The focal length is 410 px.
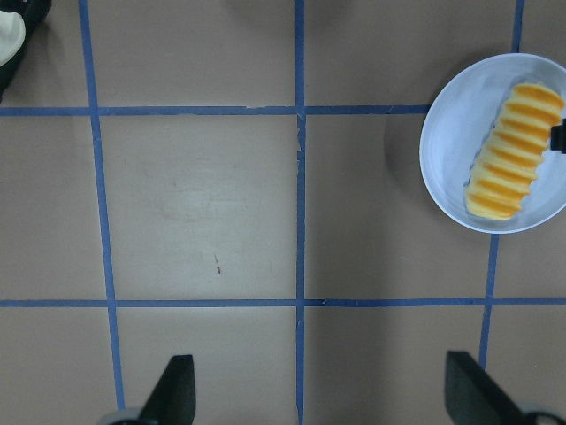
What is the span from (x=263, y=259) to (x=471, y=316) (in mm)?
280

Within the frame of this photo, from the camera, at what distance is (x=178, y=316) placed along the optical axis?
52.9 centimetres

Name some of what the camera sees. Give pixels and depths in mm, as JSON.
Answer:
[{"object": "plate", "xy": [442, 142], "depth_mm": 478}, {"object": "bread", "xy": [512, 151], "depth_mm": 442}]

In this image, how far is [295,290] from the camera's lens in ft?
1.710

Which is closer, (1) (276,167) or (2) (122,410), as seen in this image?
(1) (276,167)

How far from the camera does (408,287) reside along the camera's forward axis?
1.707 ft

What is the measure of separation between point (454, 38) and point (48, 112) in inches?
18.59

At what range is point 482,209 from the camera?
464 mm

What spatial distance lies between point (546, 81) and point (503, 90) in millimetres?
46

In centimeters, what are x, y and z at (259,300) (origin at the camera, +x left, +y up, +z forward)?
(3.5, -11.4, 52.4)

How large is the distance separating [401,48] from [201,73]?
0.228 m

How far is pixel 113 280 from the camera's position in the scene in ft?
1.702

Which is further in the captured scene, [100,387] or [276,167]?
[100,387]

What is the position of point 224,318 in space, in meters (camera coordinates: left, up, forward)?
(0.081, -0.138, 0.530)

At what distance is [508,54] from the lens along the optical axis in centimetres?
44.0

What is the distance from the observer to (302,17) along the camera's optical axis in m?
0.452

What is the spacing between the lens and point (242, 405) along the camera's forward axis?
557 mm
